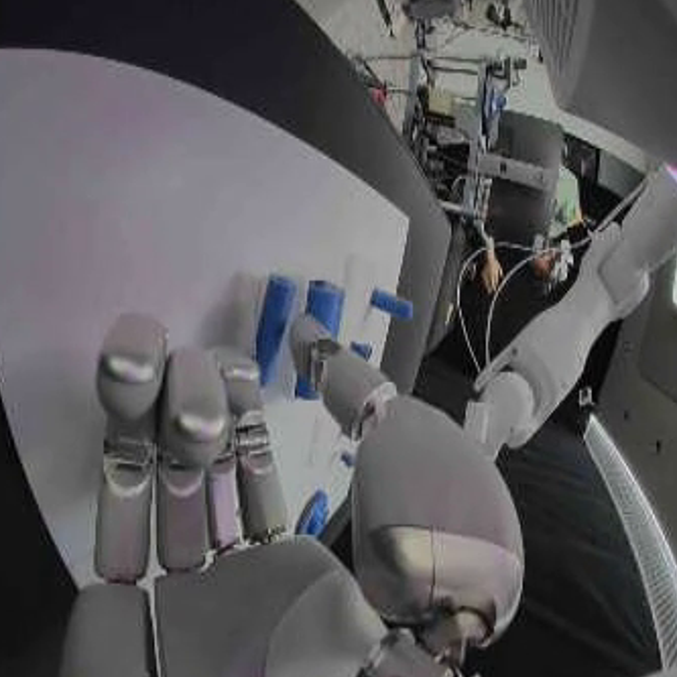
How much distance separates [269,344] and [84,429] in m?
0.10

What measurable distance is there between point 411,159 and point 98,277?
36.0 cm

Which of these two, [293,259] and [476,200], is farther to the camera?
[476,200]

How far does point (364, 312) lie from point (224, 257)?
18.5 centimetres

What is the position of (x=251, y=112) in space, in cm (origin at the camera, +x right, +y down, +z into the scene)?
(-4.1, -9.5, 12.0)

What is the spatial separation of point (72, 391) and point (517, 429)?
1.595ft

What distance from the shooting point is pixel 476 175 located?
114.3cm

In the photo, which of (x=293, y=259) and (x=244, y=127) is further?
(x=293, y=259)

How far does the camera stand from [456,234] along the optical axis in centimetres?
140.3

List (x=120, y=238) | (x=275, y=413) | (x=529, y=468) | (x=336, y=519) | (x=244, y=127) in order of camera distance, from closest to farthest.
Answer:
(x=120, y=238) < (x=244, y=127) < (x=275, y=413) < (x=336, y=519) < (x=529, y=468)

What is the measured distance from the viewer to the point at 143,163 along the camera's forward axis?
81 millimetres

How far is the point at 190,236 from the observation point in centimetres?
10.9

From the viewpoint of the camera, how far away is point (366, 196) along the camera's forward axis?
24.5cm

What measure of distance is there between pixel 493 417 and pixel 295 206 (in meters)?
0.38

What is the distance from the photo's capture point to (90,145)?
61mm

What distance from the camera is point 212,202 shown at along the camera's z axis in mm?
114

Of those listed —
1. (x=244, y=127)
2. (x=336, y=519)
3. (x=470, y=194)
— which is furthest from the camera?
(x=470, y=194)

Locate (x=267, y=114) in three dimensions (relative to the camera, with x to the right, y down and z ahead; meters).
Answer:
(-0.034, -0.099, 0.129)

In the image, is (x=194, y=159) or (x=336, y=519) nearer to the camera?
(x=194, y=159)

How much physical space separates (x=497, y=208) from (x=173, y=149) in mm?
1416

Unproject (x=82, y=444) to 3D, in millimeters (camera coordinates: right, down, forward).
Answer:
(-107, 33, 77)

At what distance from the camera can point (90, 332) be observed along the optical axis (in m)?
0.08

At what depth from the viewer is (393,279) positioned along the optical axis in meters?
0.36
